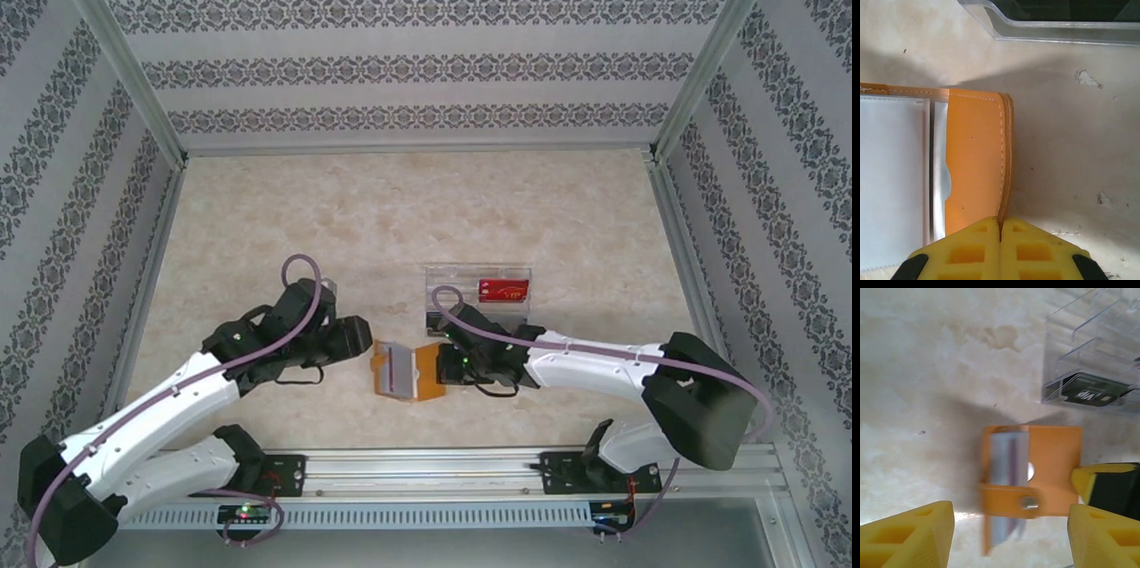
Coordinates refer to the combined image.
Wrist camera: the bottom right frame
The surface at (1038, 475) has a depth from the camera of 25.5 centimetres.
The black card at (1089, 393) has a depth from the camera of 26.2 centimetres.
The holder at (1051, 457) has a depth from the camera of 25.3 centimetres.
